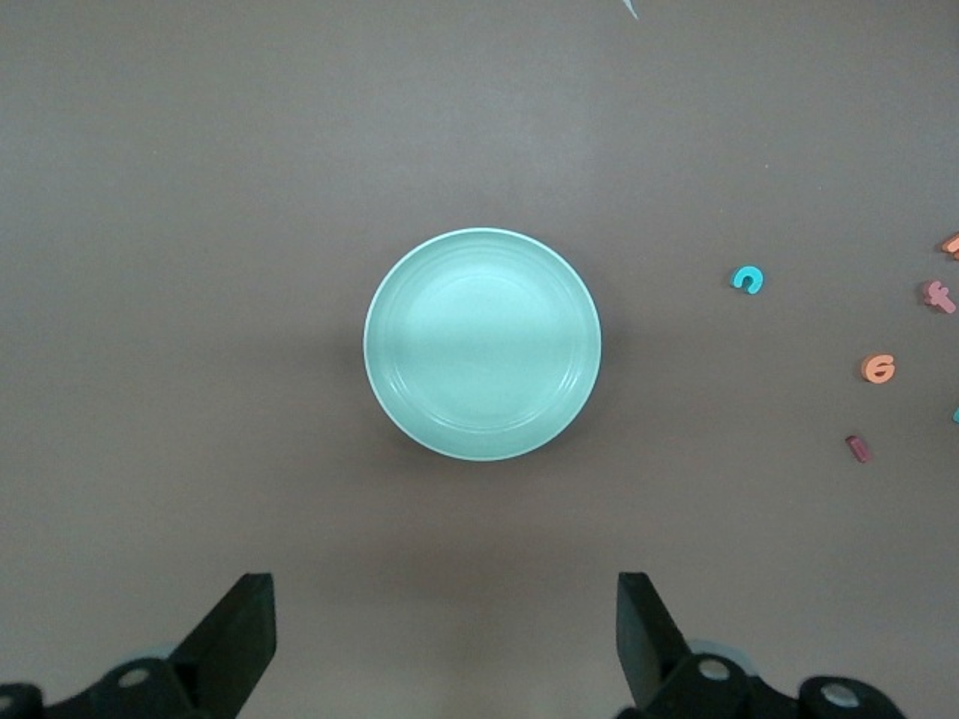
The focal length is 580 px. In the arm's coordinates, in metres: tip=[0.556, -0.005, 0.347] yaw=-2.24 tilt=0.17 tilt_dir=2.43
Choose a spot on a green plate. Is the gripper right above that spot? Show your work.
Green plate: pixel (481, 337)
Going straight down, the gripper lands at: (474, 333)
Error right in the picture ≈ 0.006 m
Error up in the picture ≈ -0.004 m
Picture right, in the arm's axes = (cos(yaw), sin(yaw)) = (cos(-2.24), sin(-2.24)) = (-0.620, -0.784)
Picture up, in the arm's axes = (-sin(yaw), cos(yaw)) = (0.784, -0.620)
Move = error right × picture right + error up × picture up = 0.006 × (-0.620, -0.784) + (-0.004) × (0.784, -0.620) = (-0.007, -0.002) m
Target = tip + move = (0.556, -0.005) + (-0.007, -0.002) = (0.549, -0.007) m
Distance to move = √((-0.007)² + (-0.002)²) = 0.007 m
Lined up (within 0.02 m)? 0.007 < 0.02, so yes
